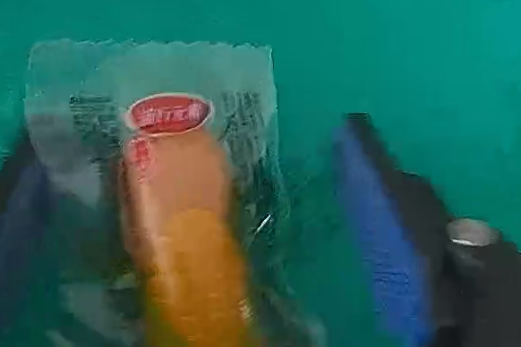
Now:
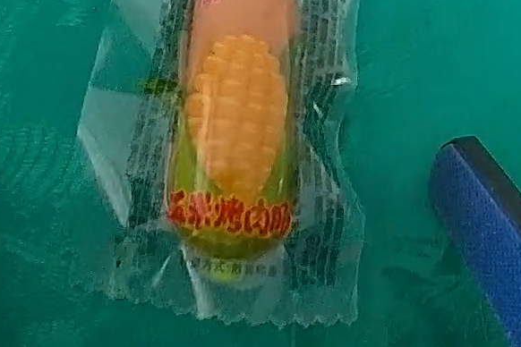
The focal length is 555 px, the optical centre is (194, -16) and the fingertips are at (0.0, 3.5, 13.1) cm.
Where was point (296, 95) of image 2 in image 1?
[243, 247]
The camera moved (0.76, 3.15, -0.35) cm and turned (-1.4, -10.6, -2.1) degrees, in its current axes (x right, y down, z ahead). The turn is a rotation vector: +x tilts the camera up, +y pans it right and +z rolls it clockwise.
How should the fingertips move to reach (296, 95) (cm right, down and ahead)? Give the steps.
In image 1: (243, 247)
Lens distortion: too large to triangulate
Depth ≈ 11.2 cm
Right of the camera = (x − centre x) × depth ÷ focal length = (296 − 194) × 11.2 ÷ 555 = 2.1 cm
Down from the camera = (y − centre y) × depth ÷ focal length = (95 − (-16)) × 11.2 ÷ 555 = 2.2 cm
From the fingertips = (right, down, depth) − fingertips = (2.1, 2.2, 11.2) − (0.0, 3.5, 13.1) = (2.1, -1.3, -1.9) cm
Between the fingers? maybe
